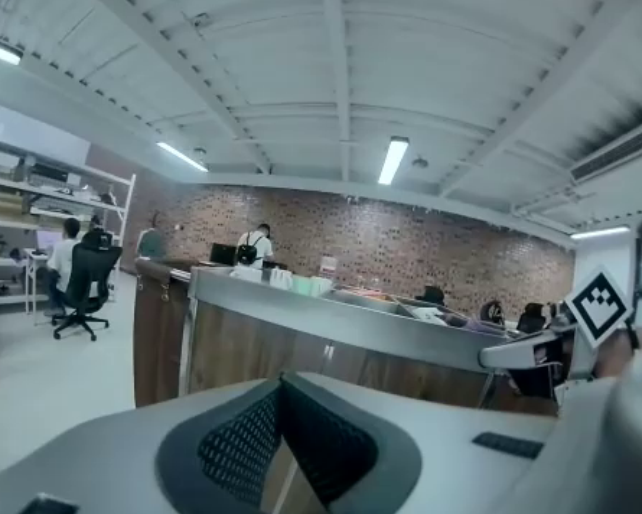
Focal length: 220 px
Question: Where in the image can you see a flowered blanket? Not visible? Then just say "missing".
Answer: missing

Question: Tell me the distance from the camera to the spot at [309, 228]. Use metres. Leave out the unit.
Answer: 3.94

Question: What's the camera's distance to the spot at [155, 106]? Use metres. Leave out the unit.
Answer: 2.11

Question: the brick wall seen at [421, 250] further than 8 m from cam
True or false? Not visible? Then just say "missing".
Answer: false

